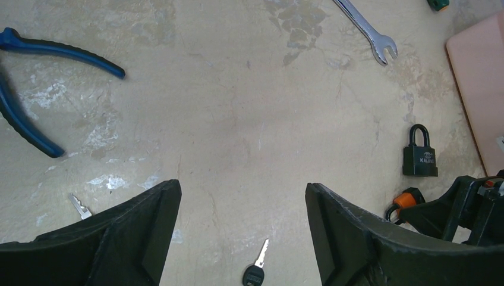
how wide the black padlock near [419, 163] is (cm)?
5.1 cm
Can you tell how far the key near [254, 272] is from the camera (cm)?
32.1 cm
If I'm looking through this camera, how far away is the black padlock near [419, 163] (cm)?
40.6 cm
